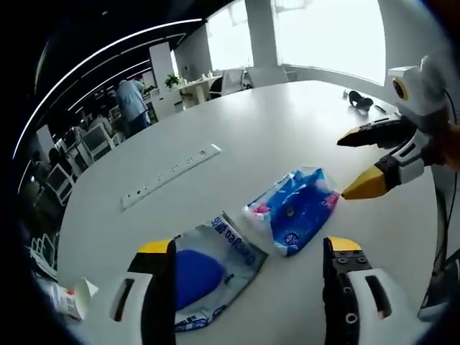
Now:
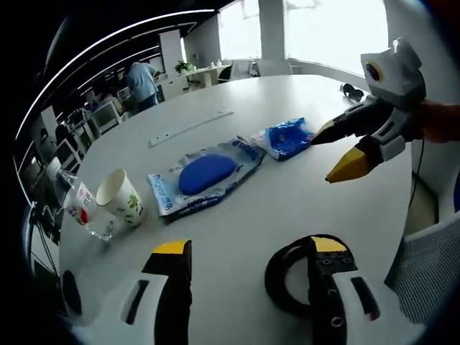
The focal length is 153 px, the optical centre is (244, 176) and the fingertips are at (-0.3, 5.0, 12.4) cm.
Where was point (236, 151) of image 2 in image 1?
[223, 242]
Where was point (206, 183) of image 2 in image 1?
[188, 298]
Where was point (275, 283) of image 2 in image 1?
out of view
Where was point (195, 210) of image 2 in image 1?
[179, 331]
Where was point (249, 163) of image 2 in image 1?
[242, 270]
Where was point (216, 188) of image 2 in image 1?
[201, 306]
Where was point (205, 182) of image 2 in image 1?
[186, 295]
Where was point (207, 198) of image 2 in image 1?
[191, 320]
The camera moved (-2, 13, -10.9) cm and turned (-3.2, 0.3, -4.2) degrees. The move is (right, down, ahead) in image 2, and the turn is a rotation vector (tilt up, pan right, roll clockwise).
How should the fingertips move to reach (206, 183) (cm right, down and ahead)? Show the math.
Same point in image 1: (188, 298)
Lens distortion: too large to triangulate
Depth ≈ 24.9 cm
Right of the camera ≈ -6.4 cm
Down from the camera ≈ 1.1 cm
From the fingertips = (right, down, depth) - fingertips = (-6.4, 1.1, 24.9) - (-0.3, 5.0, 12.4) = (-6.1, -3.9, 12.5) cm
Between the fingers? no
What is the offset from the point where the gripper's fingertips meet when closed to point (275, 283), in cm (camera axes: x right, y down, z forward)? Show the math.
Same point in image 1: out of view, so can't triangulate
Depth ≈ 14.1 cm
Right of the camera ≈ 3.5 cm
Down from the camera ≈ 12.2 cm
From the fingertips = (right, down, depth) - fingertips = (3.5, 12.2, 14.1) - (-0.3, 5.0, 12.4) = (3.8, 7.2, 1.7) cm
Between the fingers? no
